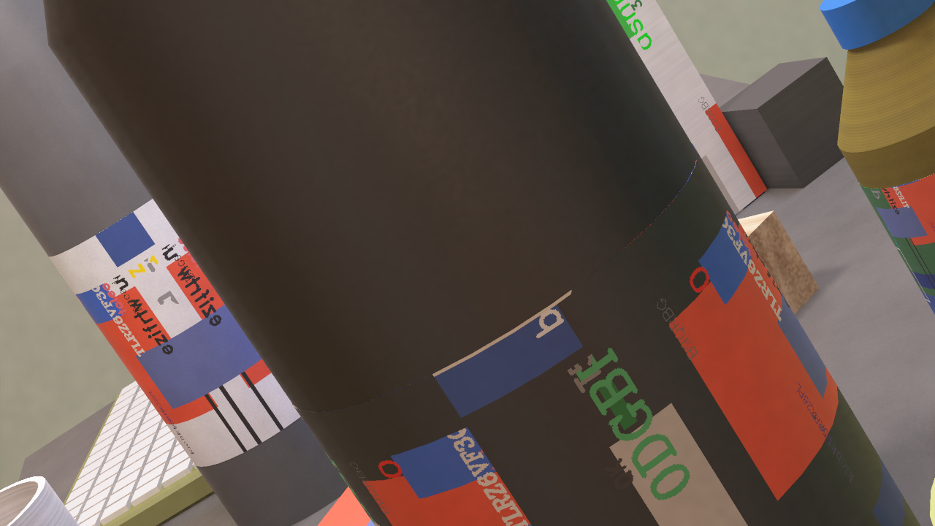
### Can you measure the cube located at [790, 122] to the spot at [726, 483]?
[A] 25.7 cm
[B] 52.7 cm
B

### What's the range from the camera to the cube located at [790, 122]?
[A] 81.5 cm
[B] 169.1 cm
[C] 351.0 cm
A

### What is the distance between the camera and the spot at [726, 483]?
[A] 30.7 cm
[B] 58.8 cm
A

### closer to camera: the spot at [94, 272] or the spot at [540, 63]?
[A] the spot at [540, 63]
[B] the spot at [94, 272]
A

### Please compare the spot at [472, 136] and the spot at [819, 23] and say which is nearer to the camera.
[A] the spot at [819, 23]
[B] the spot at [472, 136]
B

### Compute the norm of the vector from the spot at [451, 66] to the spot at [540, 63].
1.6 cm.

### Compute the depth of the spot at [670, 496] in camera coordinates.
[A] 4.1 cm
[B] 15.6 cm
[C] 8.0 cm
[D] 30.4 cm
D

